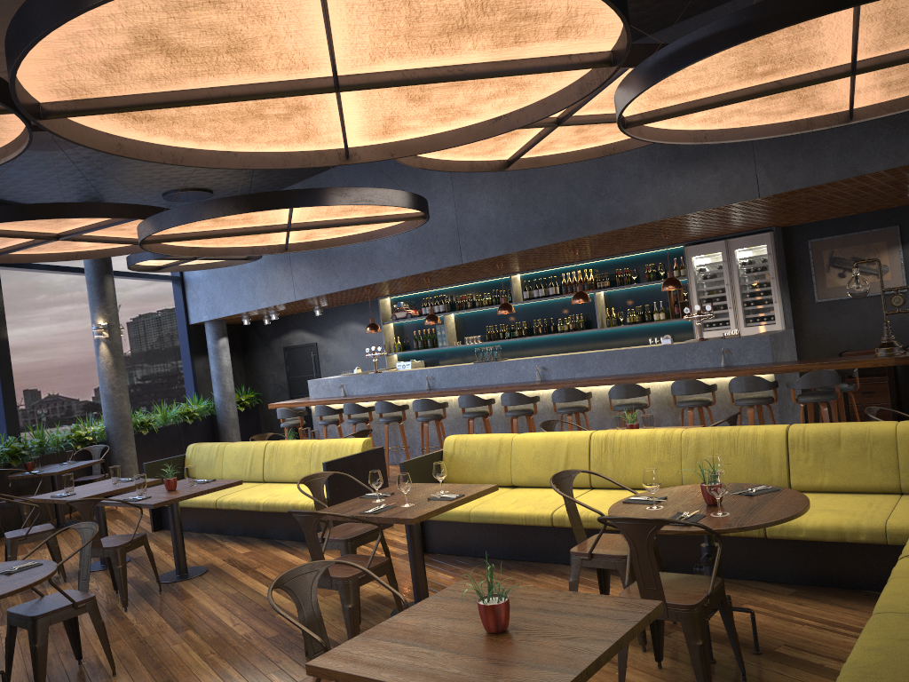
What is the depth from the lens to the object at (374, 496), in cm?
548.6
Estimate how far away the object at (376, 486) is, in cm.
531.2
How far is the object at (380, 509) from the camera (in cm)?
503.4
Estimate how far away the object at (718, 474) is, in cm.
433.2
